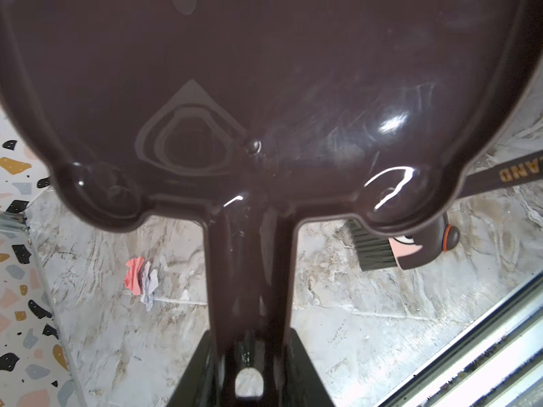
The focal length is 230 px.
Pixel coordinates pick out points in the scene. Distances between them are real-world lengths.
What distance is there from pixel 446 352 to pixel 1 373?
0.712 m

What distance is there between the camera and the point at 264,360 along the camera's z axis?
72mm

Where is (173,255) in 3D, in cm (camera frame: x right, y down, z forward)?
(-18.7, 9.4, 41.2)

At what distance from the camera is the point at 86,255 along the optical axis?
0.443m

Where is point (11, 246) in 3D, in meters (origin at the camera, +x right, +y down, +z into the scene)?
(-0.638, 0.097, 0.488)

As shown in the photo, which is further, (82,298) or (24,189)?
(24,189)

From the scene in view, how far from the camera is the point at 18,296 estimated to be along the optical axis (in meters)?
0.436

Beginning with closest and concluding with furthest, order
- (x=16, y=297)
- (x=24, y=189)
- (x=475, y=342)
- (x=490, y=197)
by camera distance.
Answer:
(x=475, y=342) → (x=490, y=197) → (x=16, y=297) → (x=24, y=189)

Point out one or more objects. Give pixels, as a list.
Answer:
- brown dustpan (242, 88)

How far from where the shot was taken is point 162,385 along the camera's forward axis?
0.352 metres

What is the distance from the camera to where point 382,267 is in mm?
345

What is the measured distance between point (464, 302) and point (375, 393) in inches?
6.46

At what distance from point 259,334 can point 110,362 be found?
476mm

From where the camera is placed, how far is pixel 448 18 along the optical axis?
0.071 metres

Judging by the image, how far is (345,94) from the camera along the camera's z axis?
76 mm

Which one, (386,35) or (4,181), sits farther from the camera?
(4,181)

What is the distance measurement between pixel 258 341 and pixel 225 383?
0.053ft

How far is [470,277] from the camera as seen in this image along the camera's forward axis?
0.335 m
